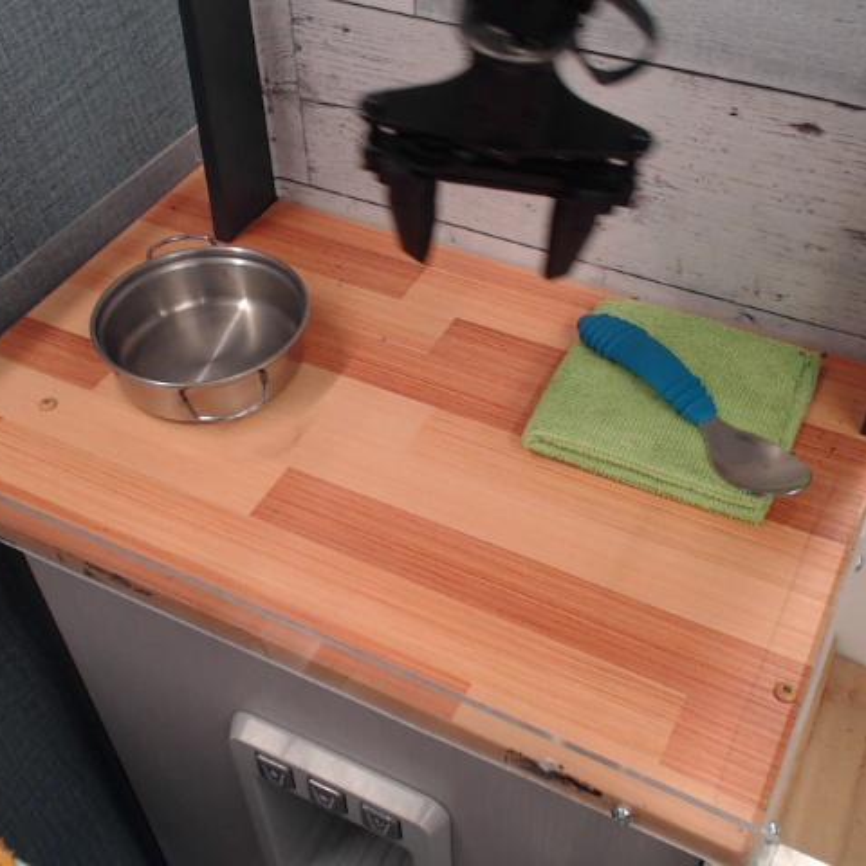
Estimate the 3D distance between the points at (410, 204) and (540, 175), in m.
0.049
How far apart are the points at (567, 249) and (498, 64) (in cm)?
9.5
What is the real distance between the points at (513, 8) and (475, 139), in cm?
5.6
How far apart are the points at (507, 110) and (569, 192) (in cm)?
4.1
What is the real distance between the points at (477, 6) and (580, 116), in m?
0.064
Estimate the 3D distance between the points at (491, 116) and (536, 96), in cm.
1.8
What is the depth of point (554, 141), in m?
0.381
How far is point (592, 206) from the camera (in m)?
0.396
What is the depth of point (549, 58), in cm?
34.0
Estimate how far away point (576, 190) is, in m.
0.393
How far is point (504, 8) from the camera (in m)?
0.334
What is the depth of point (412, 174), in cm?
39.4
